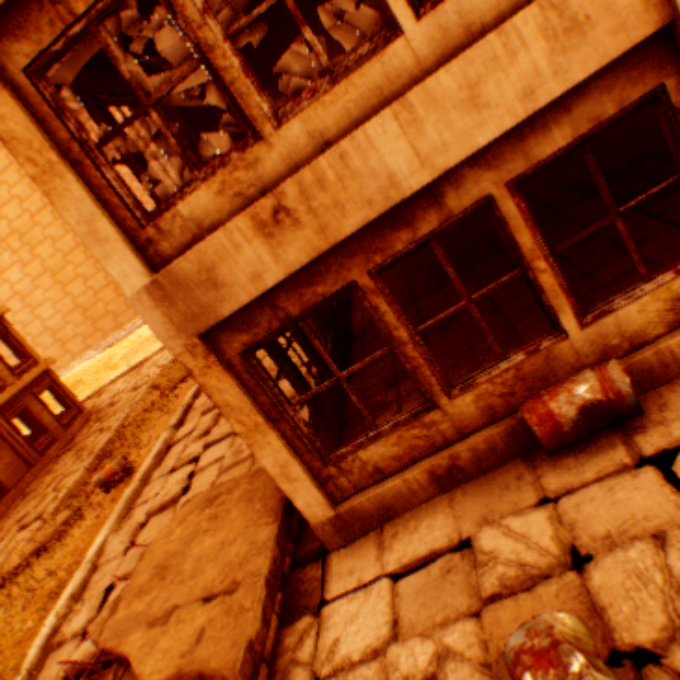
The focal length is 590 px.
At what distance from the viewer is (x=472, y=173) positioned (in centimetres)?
523

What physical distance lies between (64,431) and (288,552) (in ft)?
78.3

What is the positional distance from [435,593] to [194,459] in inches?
311

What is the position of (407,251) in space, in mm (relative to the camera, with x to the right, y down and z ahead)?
(606, -783, 5524)

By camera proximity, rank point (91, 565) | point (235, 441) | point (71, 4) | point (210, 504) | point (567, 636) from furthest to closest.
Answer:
point (235, 441) → point (91, 565) → point (210, 504) → point (71, 4) → point (567, 636)

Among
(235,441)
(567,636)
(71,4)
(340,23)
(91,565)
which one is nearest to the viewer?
(567,636)

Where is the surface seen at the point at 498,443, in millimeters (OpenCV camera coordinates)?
(1581, 1053, 5964)

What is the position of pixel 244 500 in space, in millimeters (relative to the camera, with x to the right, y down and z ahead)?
(-1270, 2133, 7637)

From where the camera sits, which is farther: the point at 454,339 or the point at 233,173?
the point at 454,339

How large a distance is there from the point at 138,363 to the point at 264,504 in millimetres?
28919

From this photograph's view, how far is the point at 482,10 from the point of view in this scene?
4.82m

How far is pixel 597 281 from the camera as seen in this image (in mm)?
7390

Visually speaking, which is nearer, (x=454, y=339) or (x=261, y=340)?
(x=261, y=340)

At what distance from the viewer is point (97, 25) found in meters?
5.00

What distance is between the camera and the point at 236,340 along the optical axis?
19.1ft

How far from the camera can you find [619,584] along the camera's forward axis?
13.1ft

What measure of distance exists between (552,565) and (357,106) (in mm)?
3977

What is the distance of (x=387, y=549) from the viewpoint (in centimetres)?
585

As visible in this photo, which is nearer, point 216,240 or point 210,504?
point 216,240

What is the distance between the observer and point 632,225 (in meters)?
8.19

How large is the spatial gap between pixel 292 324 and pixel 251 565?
2.63m

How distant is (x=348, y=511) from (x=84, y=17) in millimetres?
5134

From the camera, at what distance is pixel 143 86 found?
8.59 meters
